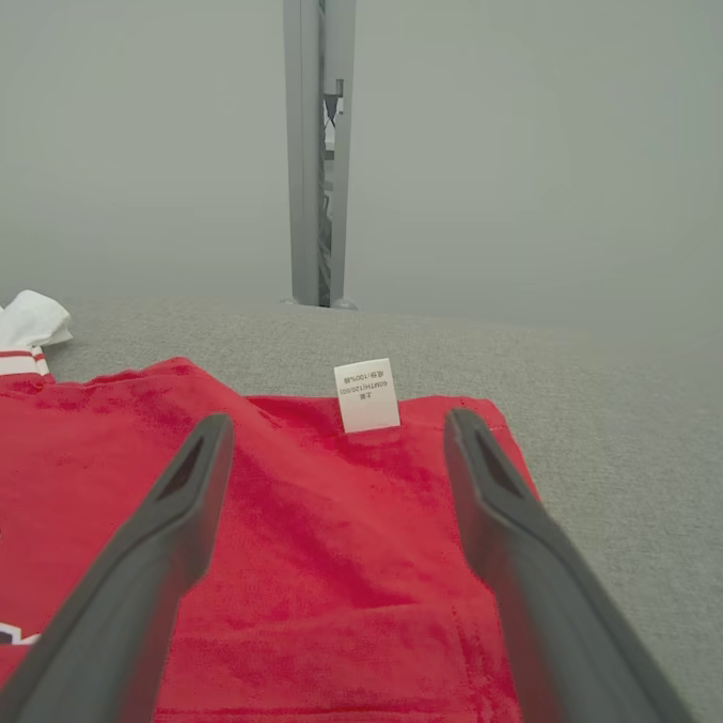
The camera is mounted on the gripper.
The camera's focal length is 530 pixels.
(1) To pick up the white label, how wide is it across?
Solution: 2.5 cm
